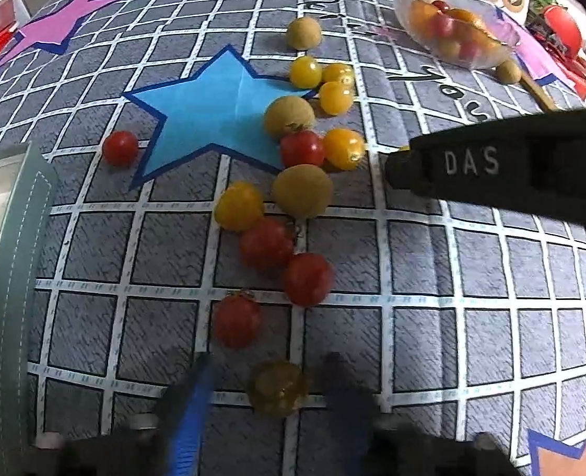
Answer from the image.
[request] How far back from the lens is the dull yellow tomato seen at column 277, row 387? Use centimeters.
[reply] Somewhere near 10.5 centimeters.
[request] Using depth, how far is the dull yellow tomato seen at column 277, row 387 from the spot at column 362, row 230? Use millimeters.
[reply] 83 millimeters or so.
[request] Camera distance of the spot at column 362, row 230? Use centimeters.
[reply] Depth: 15.3 centimeters.
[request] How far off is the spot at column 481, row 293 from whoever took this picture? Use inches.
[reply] About 5.7 inches.
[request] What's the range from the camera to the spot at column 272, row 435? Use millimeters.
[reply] 111 millimeters or so.
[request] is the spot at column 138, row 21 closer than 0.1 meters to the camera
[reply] No.
